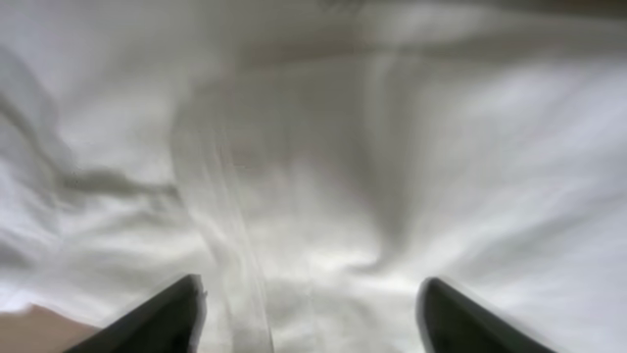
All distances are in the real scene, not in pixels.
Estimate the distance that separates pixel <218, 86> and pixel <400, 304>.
That's roughly 128 mm.
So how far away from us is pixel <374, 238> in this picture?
The depth is 139 mm.
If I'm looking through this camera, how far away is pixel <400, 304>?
I'd estimate 150 mm.
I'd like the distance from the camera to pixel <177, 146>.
149 mm.
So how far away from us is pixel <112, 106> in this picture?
I'd estimate 150 mm.
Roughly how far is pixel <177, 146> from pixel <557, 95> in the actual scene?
About 150 mm, straight-line.
